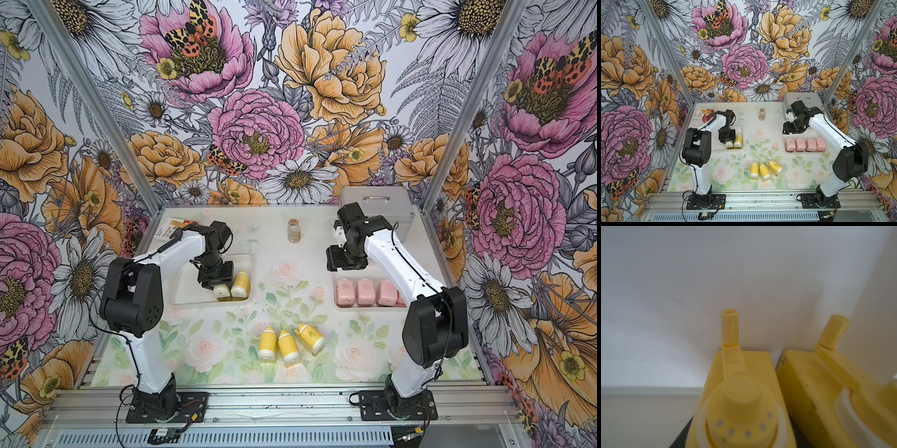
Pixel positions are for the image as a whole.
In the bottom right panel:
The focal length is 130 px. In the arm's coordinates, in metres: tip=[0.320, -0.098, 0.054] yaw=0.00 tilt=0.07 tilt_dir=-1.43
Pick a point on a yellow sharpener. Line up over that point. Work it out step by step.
Yellow sharpener: pixel (737, 366)
Going straight down, the gripper lands at: (741, 371)
Gap right in the image ≈ -0.002 m
Gap up in the image ≈ 0.040 m
Image right, in the arm's axes = (cos(yaw), sin(yaw)) = (cos(0.00), sin(0.00)) = (1.000, 0.000)
Image up, in the arm's axes = (-sin(yaw), cos(yaw)) = (0.000, 1.000)
Move = gap right × image right + gap up × image up = -0.002 × (1.000, 0.000) + 0.040 × (0.000, 1.000) = (-0.002, 0.040) m
New position = tip + move = (0.320, -0.098) + (-0.002, 0.040) = (0.318, -0.058) m
Length of the move = √((-0.002)² + 0.040²) = 0.040 m
Lined up to begin with (within 0.02 m)? 0.040 ≥ 0.02, so no
